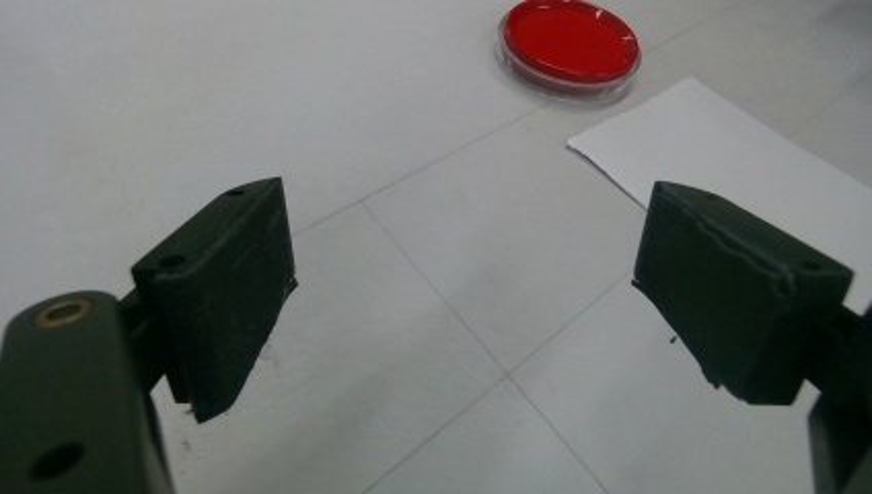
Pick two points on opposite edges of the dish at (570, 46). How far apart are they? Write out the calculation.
Physical span ~ 7.7 cm
Edge pixels: (502, 47), (638, 47)
Span in the image = 638 - 502 = 136 px
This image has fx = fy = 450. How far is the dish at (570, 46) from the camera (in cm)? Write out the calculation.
Distance = focal length * physical span / span in the image = 450 * 7.7 / 136 = 25.5 cm
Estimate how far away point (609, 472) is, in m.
0.140
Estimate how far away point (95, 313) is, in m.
0.065
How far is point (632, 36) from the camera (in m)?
0.251
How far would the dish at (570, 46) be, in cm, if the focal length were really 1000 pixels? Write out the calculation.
Distance = focal length * physical span / span in the image = 1000 * 7.7 / 136 = 56.6 cm
